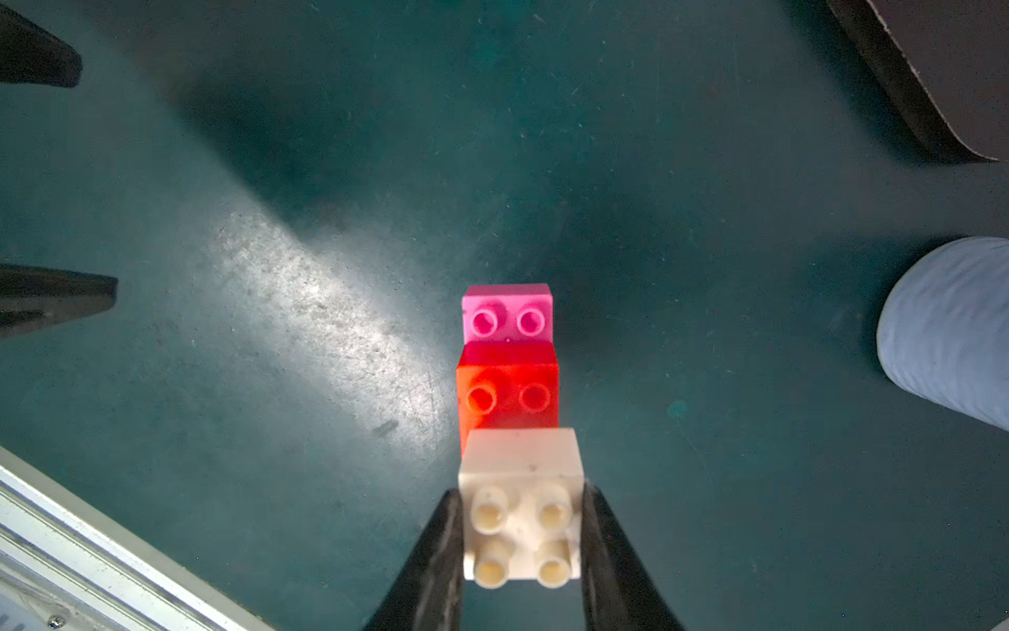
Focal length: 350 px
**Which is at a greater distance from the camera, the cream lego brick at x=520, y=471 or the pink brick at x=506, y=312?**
The pink brick

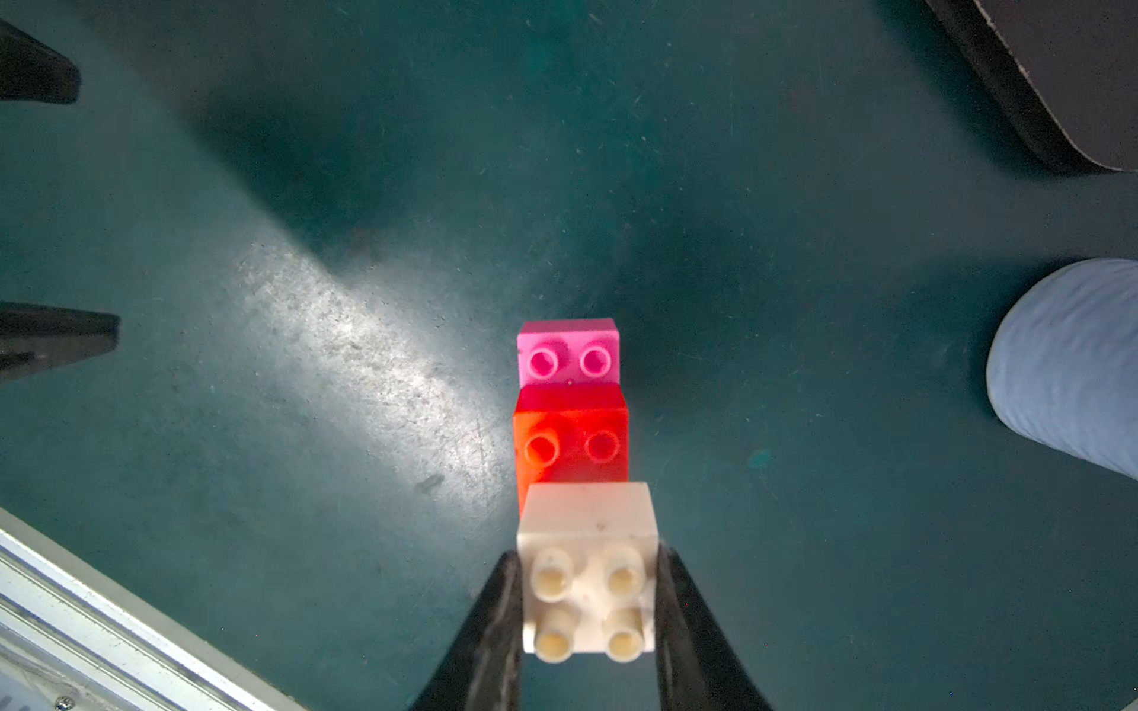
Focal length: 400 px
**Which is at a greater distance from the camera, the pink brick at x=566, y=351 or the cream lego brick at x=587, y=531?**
The pink brick

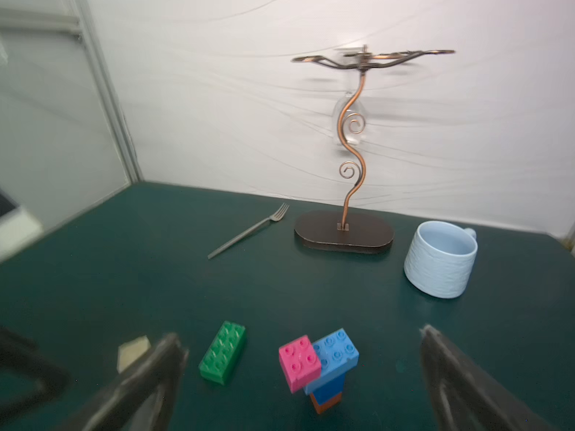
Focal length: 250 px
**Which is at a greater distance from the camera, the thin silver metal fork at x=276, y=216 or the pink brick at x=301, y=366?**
The thin silver metal fork

